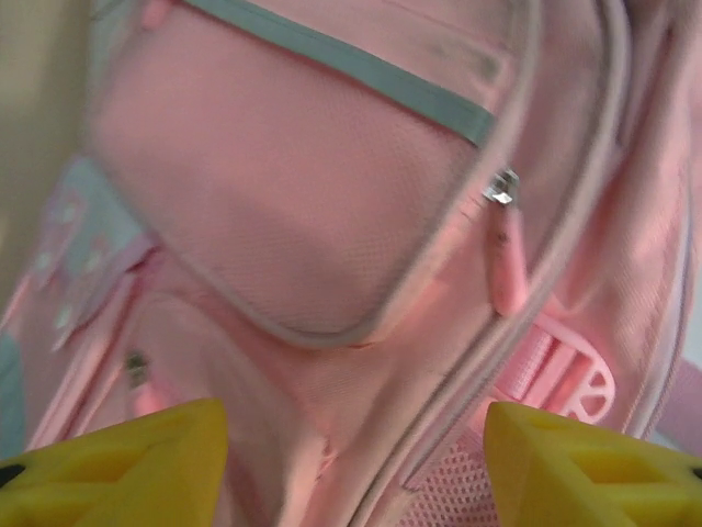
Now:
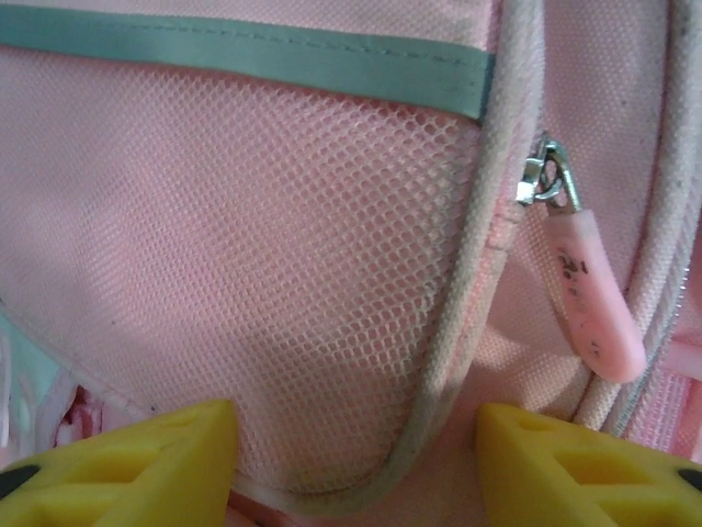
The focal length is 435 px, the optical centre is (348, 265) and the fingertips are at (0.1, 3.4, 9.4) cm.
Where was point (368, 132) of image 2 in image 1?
[414, 133]
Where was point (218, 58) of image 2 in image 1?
[350, 69]
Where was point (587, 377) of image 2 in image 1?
[492, 315]
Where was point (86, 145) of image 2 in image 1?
[234, 85]
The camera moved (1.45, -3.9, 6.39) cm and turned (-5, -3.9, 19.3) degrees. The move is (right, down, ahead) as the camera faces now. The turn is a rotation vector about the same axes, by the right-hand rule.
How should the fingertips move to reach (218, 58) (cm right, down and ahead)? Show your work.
In image 1: (350, 69)
Lens distortion: small
Corrected for the turn = (350, 69) rotated by (5, 3.9, -19.3) degrees = (306, 29)
Parallax in x = 306 - 218 = 88 px
Pixels from centre = 306 - 348 = -42 px
Depth = (focal length * move right - pixels from centre * move ahead) / parallax = (435 * 1.45 - (-42) * 6.39) / 88 = (630.75 - (-268.38)) / 88 = 899.13 / 88 = 10.2 cm
Right of the camera = (x - centre x) * depth / focal length = (218 - 348) * 10.2 / 435 = -3.0 cm
Down from the camera = (y - centre y) * depth / focal length = (58 - 265) * 10.2 / 435 = -4.9 cm
Offset = (right, down, depth) - fingertips = (-3.0, -4.9, 10.2) - (0.1, 3.4, 9.4) = (-3.1, -8.3, 0.8) cm
Between the fingers? no
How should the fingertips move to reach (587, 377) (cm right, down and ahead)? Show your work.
In image 1: (492, 315)
Lens distortion: small
Corrected for the turn = (492, 315) rotated by (5, 3.9, -19.3) degrees = (527, 222)
Parallax in y = 222 - 377 = -155 px
Pixels from centre = 222 - 265 = -43 px
Depth = (focal length * move down - pixels from centre * move ahead) / parallax = (435 * (-3.9) - (-43) * 6.39) / (-155) = (-1696.5 - (-274.77)) / (-155) = -1421.73 / (-155) = 9.2 cm
Right of the camera = (x - centre x) * depth / focal length = (587 - 348) * 9.2 / 435 = 5.1 cm
Down from the camera = (y - centre y) * depth / focal length = (377 - 265) * 9.2 / 435 = 2.4 cm
Offset = (right, down, depth) - fingertips = (5.1, 2.4, 9.2) - (0.1, 3.4, 9.4) = (5.0, -1.0, -0.2) cm
Between the fingers? maybe
